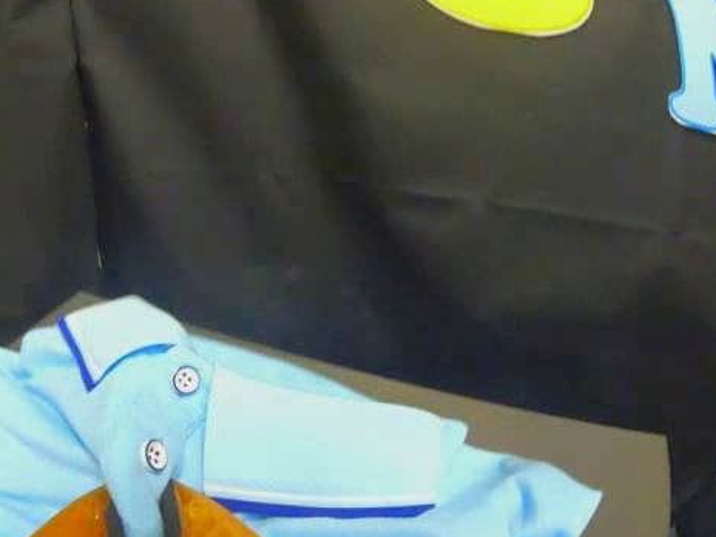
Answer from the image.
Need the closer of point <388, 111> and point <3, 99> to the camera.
Point <3, 99>
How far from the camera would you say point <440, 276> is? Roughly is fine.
0.78 meters
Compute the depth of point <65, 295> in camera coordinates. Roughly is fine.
0.71 meters
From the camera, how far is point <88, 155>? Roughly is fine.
0.68 meters
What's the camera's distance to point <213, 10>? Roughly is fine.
0.61 meters
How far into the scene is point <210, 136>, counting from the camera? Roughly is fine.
0.71 meters
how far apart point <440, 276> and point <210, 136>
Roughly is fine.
0.42 meters
